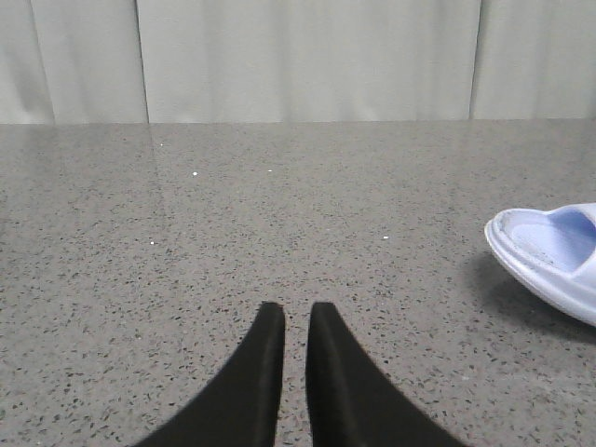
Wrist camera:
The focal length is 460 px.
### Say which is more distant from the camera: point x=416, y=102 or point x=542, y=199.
point x=416, y=102

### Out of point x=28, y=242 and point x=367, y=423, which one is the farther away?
point x=28, y=242

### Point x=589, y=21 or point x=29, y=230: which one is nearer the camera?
point x=29, y=230

